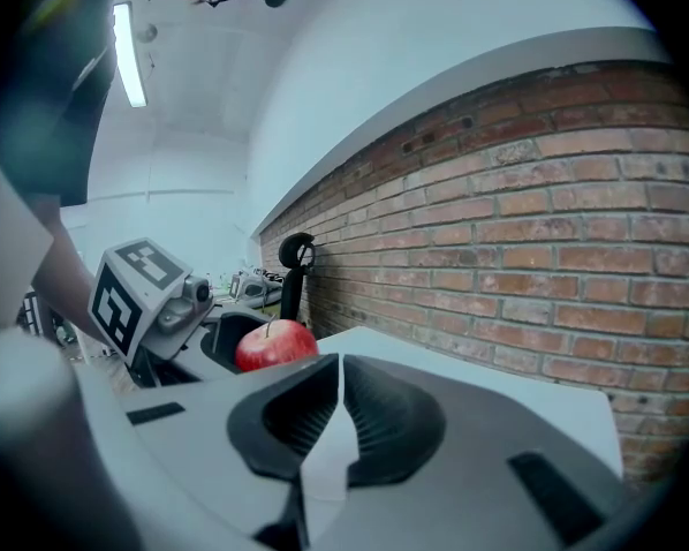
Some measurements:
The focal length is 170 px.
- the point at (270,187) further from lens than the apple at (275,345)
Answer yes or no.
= Yes.
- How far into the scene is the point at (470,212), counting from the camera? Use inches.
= 13.9
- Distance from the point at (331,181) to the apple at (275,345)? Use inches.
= 32.7
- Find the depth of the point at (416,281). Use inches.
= 19.7
